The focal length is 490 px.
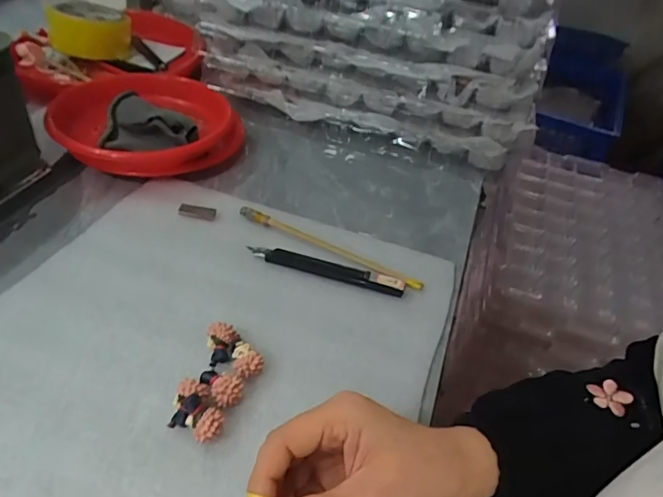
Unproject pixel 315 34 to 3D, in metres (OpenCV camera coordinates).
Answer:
(-0.018, -0.249, 0.567)

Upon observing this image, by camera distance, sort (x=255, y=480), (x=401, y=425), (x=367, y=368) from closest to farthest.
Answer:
(x=255, y=480)
(x=401, y=425)
(x=367, y=368)

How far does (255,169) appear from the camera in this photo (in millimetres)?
527

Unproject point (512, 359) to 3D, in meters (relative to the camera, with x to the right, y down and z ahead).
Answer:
(0.263, 0.161, 0.709)

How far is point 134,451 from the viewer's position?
0.973ft

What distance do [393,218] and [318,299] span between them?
15.6 centimetres

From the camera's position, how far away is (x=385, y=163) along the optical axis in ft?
1.90

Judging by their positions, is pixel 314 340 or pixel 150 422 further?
pixel 314 340

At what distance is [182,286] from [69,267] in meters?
0.09

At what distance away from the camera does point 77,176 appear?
489mm

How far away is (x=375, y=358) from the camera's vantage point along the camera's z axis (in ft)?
1.20

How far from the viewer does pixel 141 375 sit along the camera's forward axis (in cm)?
33.3

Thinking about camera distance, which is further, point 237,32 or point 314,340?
point 237,32

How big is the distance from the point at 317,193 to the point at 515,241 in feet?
1.20

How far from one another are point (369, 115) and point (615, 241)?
0.47 metres

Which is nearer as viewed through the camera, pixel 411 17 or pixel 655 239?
pixel 411 17

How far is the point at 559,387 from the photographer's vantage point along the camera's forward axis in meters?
0.32

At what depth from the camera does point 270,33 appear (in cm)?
56.7

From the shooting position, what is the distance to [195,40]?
2.041 ft

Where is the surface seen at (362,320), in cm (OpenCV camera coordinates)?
(2.4, 5.7, 38.6)

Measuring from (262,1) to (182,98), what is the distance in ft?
0.46

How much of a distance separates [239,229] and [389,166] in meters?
0.21

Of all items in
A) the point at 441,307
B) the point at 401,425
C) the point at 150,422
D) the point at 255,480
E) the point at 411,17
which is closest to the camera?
the point at 255,480
